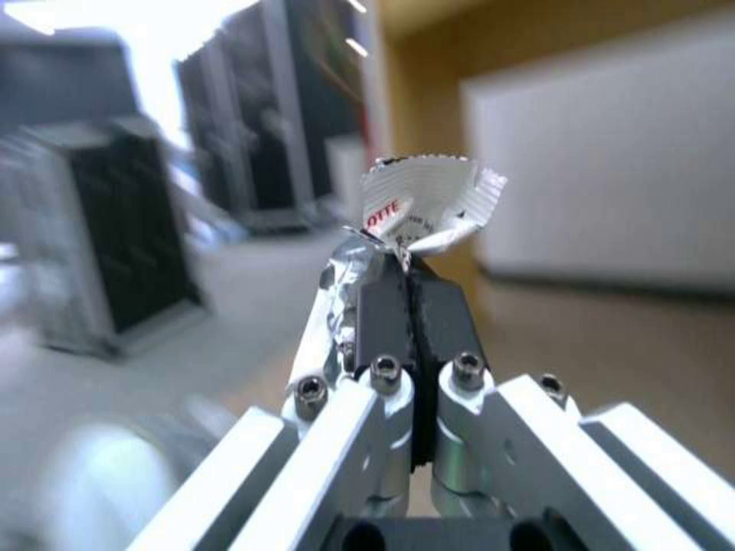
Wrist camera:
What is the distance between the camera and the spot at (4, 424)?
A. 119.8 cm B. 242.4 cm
A. 119.8 cm
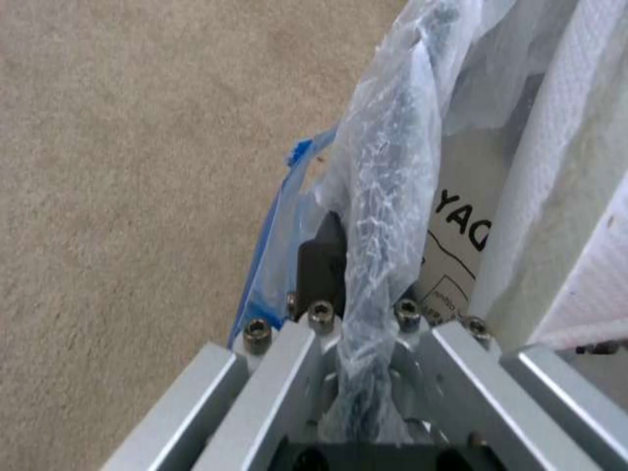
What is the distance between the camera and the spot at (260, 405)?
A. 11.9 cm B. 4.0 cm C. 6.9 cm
C. 6.9 cm
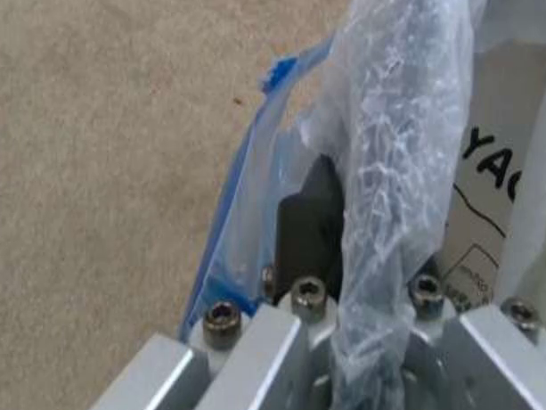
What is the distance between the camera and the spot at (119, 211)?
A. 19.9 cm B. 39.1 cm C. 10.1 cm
B. 39.1 cm
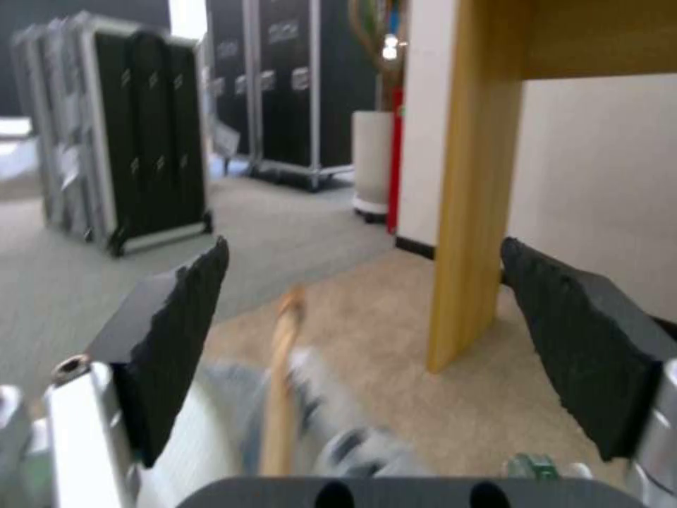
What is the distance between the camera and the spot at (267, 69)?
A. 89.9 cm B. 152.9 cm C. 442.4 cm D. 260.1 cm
D. 260.1 cm
